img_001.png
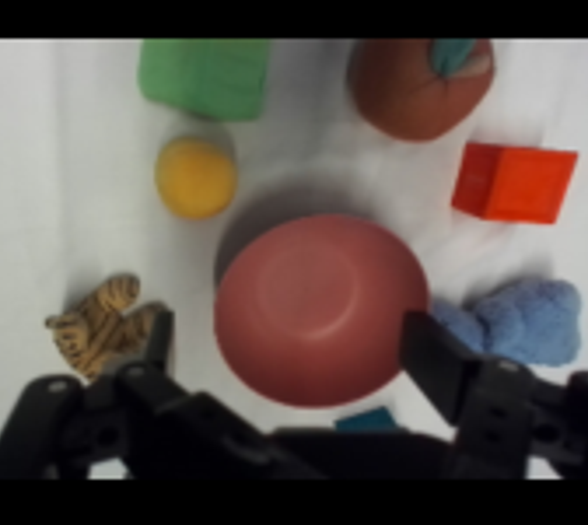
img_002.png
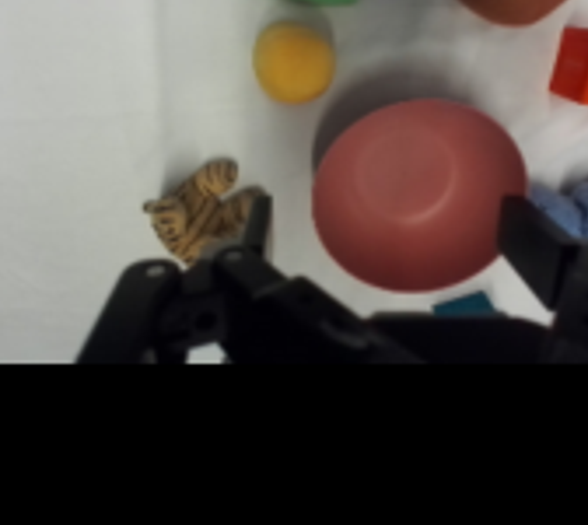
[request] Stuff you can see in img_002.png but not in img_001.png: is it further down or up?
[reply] Down
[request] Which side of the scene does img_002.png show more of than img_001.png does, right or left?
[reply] Left
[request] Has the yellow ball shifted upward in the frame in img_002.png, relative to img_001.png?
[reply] Yes
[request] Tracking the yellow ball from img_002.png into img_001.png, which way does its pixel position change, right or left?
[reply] Left
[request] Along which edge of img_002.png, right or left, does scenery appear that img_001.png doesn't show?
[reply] Left
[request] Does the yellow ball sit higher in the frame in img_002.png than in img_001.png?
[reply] Yes
